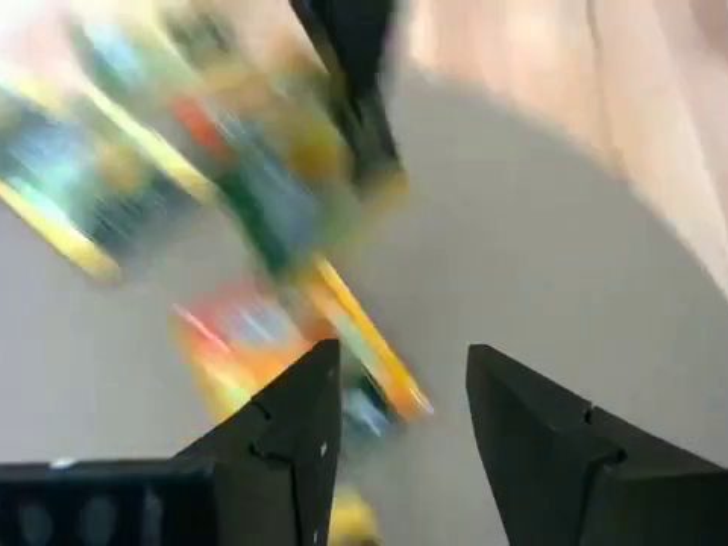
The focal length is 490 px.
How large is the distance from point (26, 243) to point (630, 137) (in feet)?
0.920

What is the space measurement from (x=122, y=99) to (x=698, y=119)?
0.290 metres

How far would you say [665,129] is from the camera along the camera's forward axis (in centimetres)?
24.1

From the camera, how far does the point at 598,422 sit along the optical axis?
71 millimetres

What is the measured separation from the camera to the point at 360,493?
16.2cm

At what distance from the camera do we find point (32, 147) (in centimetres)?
22.9

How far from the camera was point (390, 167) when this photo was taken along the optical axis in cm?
22.7

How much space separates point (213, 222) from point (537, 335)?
0.465 feet

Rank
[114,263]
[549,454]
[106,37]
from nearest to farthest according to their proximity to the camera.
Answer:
[549,454]
[114,263]
[106,37]

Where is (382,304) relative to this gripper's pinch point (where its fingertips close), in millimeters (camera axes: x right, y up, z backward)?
(-3, 8, -85)

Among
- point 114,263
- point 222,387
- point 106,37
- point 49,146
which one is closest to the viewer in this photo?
point 222,387

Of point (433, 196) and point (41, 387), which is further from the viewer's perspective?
point (433, 196)

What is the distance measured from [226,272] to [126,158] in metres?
0.080

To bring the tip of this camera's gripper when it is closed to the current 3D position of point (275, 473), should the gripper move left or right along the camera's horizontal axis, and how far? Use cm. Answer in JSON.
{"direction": "left", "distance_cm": 2.1}

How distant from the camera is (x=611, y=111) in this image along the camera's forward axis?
24.6cm

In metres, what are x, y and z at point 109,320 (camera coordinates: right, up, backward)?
(-0.099, -0.019, -0.191)

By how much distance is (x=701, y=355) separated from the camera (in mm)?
186

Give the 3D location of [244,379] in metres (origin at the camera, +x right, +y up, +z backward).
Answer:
(-0.043, -0.039, -0.178)

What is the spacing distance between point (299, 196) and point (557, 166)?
0.120 metres

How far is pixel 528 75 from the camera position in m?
0.258

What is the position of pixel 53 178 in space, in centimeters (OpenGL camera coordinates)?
(-14.0, 4.3, -22.1)

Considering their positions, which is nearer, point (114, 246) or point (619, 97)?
point (114, 246)

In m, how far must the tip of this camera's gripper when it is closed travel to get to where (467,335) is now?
0.084

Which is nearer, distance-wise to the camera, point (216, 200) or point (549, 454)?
point (549, 454)

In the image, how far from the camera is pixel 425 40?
27.1 cm

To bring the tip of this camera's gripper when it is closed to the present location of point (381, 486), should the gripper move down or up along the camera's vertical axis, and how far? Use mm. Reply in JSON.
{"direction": "down", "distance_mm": 51}

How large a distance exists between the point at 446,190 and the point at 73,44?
0.220 meters
